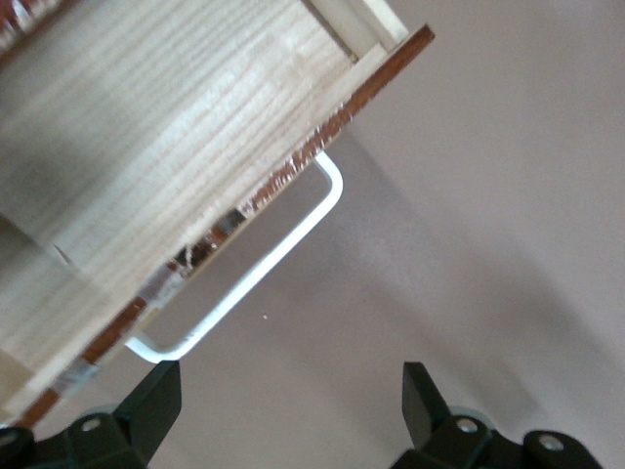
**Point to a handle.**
x=249, y=278

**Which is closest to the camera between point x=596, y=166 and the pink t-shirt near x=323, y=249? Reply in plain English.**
I'd need a view that shows the pink t-shirt, and this one doesn't.

